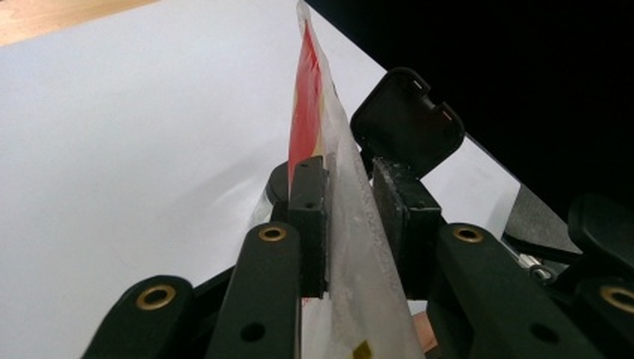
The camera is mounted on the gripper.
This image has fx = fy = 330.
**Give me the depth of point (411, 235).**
8.0 centimeters.

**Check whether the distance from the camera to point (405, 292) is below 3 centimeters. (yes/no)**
No.

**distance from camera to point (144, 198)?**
27.5 centimeters.

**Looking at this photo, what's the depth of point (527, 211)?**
147.7 centimeters.

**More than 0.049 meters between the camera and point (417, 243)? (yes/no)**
Yes.

